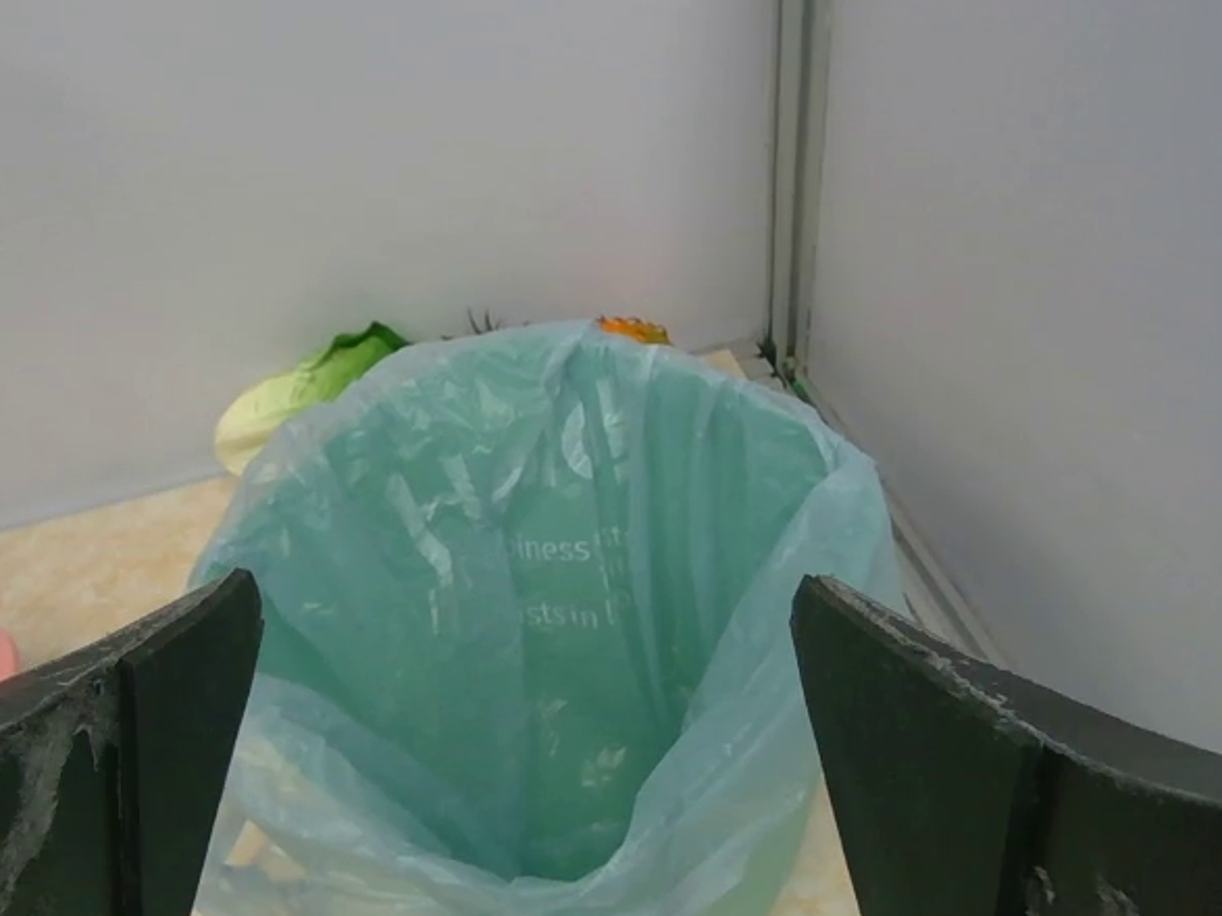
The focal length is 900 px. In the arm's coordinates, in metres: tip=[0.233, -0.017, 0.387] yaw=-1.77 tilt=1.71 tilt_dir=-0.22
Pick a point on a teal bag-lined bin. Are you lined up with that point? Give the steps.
Teal bag-lined bin: pixel (531, 527)
Spot straight below the gripper: (607, 912)
Gap right in the image ~ -0.032 m
Gap up in the image ~ 0.204 m
Image right, in the arm's axes = (cos(yaw), sin(yaw)) = (cos(-1.77), sin(-1.77)) = (-0.198, -0.980)
Image up, in the arm's axes = (-sin(yaw), cos(yaw)) = (0.980, -0.198)
Move = gap right * image right + gap up * image up = -0.032 * (-0.198, -0.980) + 0.204 * (0.980, -0.198) = (0.206, -0.009) m
Target = tip + move = (0.233, -0.017) + (0.206, -0.009) = (0.439, -0.026) m
Distance to move = sqrt(0.206**2 + (-0.009)**2) = 0.206 m
Lined up (within 0.02 m)? 0.206 >= 0.02, so no
